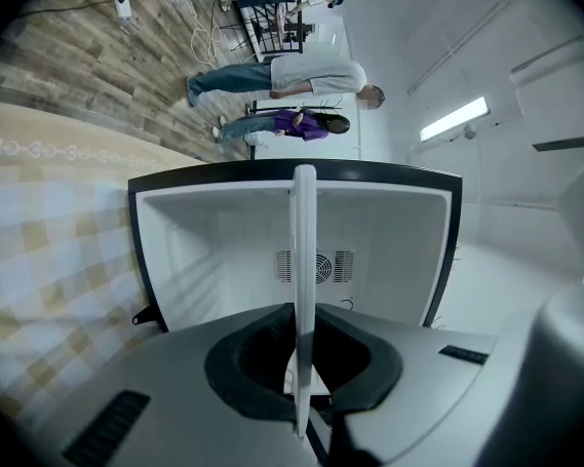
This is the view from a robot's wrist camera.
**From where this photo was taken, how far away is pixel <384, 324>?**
2.6 in

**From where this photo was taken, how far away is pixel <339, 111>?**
94.3 in

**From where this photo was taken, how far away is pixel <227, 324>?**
2.8 in

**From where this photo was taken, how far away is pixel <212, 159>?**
66.0 in

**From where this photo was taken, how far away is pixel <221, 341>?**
2.3 in

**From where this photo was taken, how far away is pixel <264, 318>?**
3.2 in

